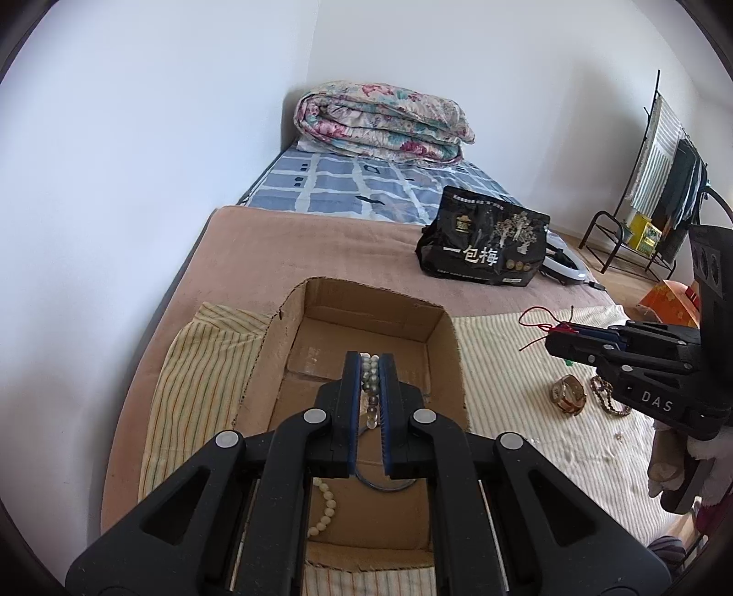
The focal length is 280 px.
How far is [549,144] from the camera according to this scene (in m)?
1.45

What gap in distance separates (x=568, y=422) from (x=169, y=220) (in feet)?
2.01

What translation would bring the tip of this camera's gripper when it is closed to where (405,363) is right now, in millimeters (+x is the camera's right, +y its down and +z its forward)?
(43, 49, 180)

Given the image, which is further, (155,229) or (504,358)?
(504,358)

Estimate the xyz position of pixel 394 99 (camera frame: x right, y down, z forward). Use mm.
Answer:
(103, -723, 898)

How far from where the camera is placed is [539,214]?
0.43 m

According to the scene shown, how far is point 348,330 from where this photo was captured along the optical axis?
1.084 feet

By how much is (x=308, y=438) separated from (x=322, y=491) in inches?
7.01

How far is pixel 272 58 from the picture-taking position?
571 millimetres

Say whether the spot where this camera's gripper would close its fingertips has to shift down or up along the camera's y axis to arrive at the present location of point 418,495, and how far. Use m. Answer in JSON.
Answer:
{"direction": "down", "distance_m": 0.147}

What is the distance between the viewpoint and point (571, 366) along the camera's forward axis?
35.0 centimetres

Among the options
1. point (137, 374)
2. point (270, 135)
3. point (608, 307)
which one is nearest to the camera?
point (137, 374)

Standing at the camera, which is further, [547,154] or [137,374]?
[547,154]

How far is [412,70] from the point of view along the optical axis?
118.0 centimetres

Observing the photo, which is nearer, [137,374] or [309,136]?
[137,374]

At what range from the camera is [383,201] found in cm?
69.3

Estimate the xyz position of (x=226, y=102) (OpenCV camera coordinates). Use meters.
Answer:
(-0.269, -0.357, 0.402)

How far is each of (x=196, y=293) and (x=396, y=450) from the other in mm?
361

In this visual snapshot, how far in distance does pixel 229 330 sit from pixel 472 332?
0.32 meters

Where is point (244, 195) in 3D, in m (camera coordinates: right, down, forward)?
(-0.316, -0.241, 0.651)

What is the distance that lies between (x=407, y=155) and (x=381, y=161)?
0.373 ft

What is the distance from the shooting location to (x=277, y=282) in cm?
38.4

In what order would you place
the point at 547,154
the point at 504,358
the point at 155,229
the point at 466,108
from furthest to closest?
1. the point at 547,154
2. the point at 466,108
3. the point at 504,358
4. the point at 155,229

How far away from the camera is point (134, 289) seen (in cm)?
25.4

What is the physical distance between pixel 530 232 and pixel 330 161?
758 millimetres

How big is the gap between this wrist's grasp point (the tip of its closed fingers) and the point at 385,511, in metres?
0.16

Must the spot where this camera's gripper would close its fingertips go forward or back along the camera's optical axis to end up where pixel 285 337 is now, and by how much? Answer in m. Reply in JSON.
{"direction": "forward", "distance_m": 0.145}
